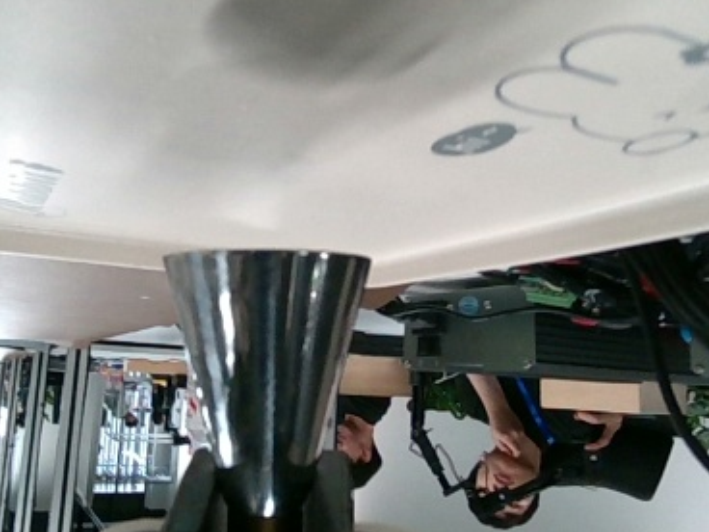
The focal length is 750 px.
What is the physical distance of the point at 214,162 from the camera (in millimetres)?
215

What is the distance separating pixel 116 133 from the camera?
0.19 m

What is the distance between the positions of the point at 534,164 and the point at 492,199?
41mm

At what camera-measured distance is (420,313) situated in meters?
0.53

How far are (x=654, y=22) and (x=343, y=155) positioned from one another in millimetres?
96

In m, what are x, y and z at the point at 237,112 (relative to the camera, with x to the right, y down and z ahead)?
(-0.028, -0.036, 0.175)

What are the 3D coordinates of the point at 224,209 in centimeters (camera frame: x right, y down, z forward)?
(-4.8, -2.1, 27.5)

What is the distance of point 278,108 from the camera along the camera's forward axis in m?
0.17

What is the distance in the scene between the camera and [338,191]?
244mm

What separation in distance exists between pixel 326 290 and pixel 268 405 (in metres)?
0.02

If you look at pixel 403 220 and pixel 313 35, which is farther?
pixel 403 220

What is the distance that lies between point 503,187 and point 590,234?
4.0 centimetres

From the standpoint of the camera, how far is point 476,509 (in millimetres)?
1993

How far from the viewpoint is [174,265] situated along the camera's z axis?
139 millimetres

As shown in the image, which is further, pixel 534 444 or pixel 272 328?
pixel 534 444

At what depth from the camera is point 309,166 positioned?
0.22 m

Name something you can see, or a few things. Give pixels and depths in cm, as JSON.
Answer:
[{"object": "small metal cup", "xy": [266, 369], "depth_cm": 13.3}]

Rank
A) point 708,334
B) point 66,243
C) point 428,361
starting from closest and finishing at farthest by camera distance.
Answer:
point 708,334 < point 66,243 < point 428,361
